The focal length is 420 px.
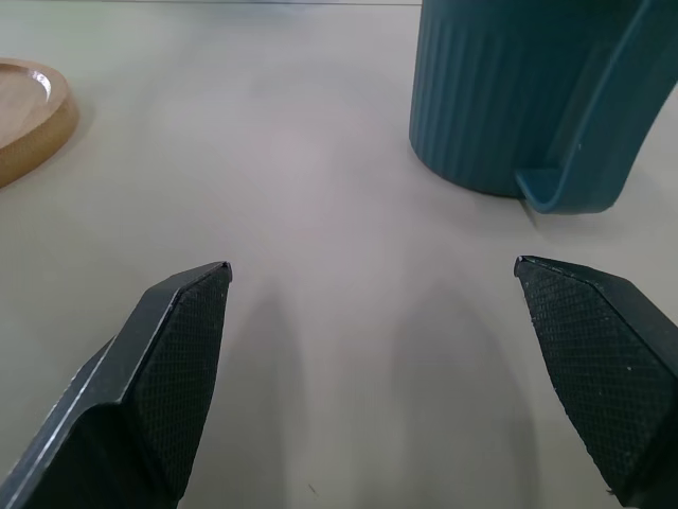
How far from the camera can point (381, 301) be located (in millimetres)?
134

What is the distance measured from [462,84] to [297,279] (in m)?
0.091

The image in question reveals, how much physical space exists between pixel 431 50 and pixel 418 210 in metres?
0.061

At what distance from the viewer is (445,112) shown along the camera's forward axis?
161 millimetres

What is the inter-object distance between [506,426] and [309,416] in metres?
0.050

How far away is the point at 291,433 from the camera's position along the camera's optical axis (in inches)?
4.12

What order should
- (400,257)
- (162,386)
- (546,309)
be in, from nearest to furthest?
1. (162,386)
2. (546,309)
3. (400,257)

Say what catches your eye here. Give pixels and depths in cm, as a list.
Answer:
- mug (530, 95): 13.6 cm

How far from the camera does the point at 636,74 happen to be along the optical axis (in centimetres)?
10.1

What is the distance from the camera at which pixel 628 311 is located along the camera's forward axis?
0.221 feet

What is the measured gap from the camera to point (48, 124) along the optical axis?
18.4 centimetres

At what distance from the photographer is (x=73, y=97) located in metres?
0.235

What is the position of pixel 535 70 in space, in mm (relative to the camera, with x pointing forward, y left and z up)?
(129, -63, 57)

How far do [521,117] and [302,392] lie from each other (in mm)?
116

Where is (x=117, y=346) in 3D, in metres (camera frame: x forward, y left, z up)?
(0.063, 0.033, -0.014)

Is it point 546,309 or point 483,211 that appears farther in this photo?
point 483,211

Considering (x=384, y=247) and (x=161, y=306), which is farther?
(x=384, y=247)

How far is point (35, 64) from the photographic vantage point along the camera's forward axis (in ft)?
0.737
